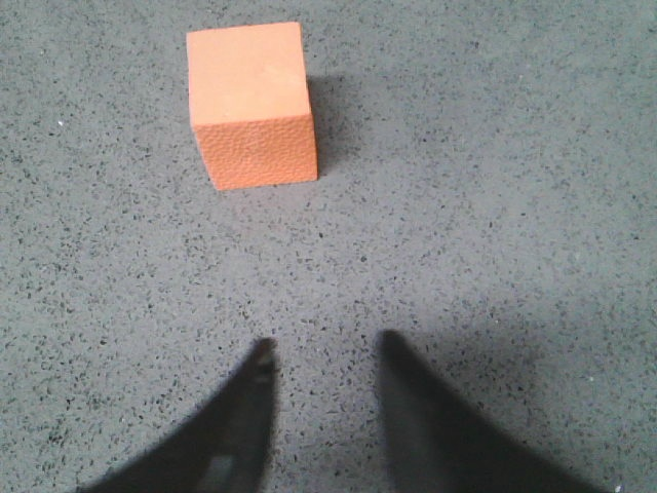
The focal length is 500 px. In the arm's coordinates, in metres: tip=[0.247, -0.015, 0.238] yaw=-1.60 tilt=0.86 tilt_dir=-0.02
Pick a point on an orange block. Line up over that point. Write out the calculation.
Orange block: pixel (249, 103)
Spot straight below the gripper: (342, 442)
Error right in the picture ≈ -0.039 m
Error up in the picture ≈ 0.145 m
Picture right, in the arm's axes = (cos(yaw), sin(yaw)) = (cos(-1.60), sin(-1.60)) = (-0.029, -1.000)
Picture up, in the arm's axes = (-sin(yaw), cos(yaw)) = (1.000, -0.029)
Move = error right × picture right + error up × picture up = -0.039 × (-0.029, -1.000) + 0.145 × (1.000, -0.029) = (0.146, 0.035) m
Target = tip + move = (0.247, -0.015) + (0.146, 0.035) = (0.393, 0.020) m
Length of the move = √(0.146² + 0.035²) = 0.150 m
Lined up to begin with (within 0.02 m)? 0.150 ≥ 0.02, so no
